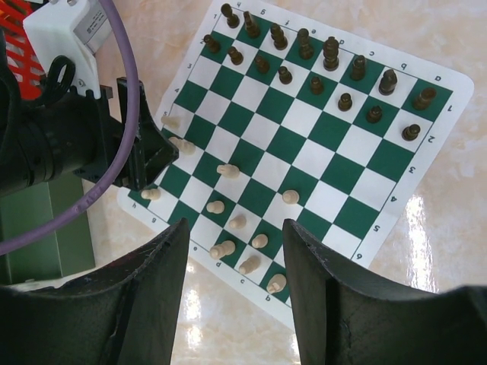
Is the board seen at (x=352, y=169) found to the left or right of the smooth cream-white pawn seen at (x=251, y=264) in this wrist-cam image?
Right
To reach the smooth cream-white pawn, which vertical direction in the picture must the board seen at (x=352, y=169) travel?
Down
